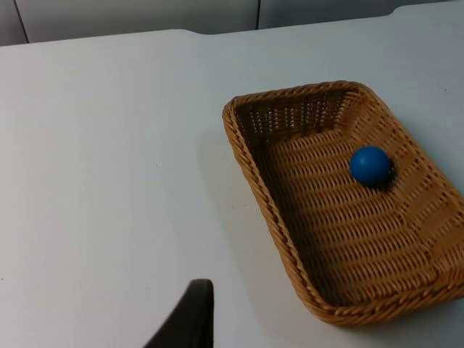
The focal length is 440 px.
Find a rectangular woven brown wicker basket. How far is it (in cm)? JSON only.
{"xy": [371, 255], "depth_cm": 46.3}
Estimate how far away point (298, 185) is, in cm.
52.3
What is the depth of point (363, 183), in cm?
51.6
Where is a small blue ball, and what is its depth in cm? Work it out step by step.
Position in the image: (370, 163)
Edges: (370, 146), (370, 185)
Span in pixels = 185 - 146 = 39 px
Real span ≈ 4.5 cm
Depth = focal length · real span / span in pixels = 440 · 4.5 / 39 = 50.8 cm
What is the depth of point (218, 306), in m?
0.426
